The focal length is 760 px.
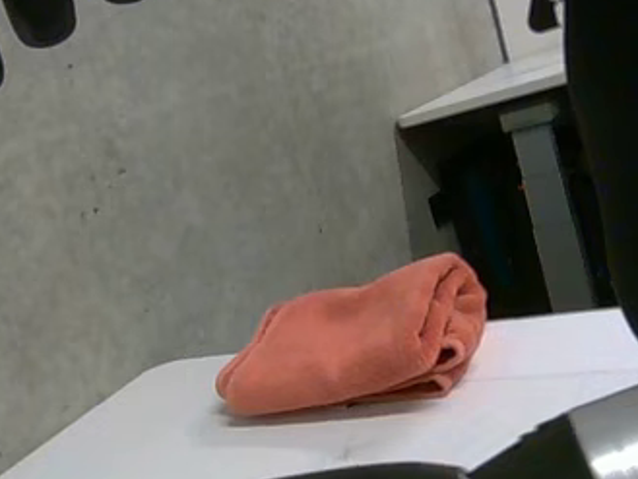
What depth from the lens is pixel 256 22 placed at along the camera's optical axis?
131.7cm

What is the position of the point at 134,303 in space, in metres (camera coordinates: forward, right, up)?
(0.950, -0.234, -0.081)

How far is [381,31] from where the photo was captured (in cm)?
178.5

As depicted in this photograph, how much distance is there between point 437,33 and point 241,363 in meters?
1.633

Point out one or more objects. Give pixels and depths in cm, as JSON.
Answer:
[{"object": "orange cloth", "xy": [363, 336], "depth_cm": 63.8}]

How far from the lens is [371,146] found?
1644mm

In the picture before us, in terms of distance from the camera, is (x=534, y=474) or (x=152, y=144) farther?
(x=152, y=144)

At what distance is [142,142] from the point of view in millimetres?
1014

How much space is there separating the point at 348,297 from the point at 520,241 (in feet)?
4.236

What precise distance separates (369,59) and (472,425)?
4.161 ft

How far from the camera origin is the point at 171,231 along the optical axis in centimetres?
103.6

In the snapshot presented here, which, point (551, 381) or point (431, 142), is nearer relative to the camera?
point (551, 381)

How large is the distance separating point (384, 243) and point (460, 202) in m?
0.407

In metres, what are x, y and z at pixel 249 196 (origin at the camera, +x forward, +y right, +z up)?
(1.209, -0.112, 0.067)

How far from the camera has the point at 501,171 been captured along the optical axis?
6.326ft

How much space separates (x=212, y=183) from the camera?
113.3 cm

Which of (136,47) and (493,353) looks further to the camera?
(136,47)

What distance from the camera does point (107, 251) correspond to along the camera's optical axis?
0.924 meters
